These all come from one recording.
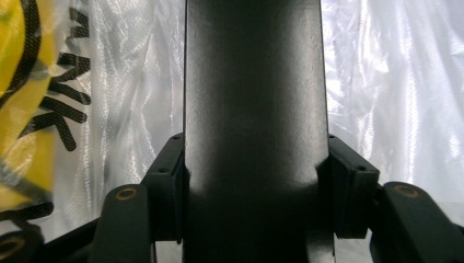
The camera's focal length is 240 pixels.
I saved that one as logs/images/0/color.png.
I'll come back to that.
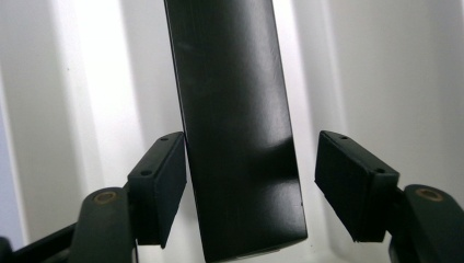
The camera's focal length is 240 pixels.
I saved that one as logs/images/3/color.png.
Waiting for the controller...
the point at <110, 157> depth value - 0.14 metres
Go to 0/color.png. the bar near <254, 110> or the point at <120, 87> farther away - the point at <120, 87>
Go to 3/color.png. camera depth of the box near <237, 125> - 0.09 metres
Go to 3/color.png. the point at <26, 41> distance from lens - 0.13 metres
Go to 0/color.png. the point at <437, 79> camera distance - 0.15 metres
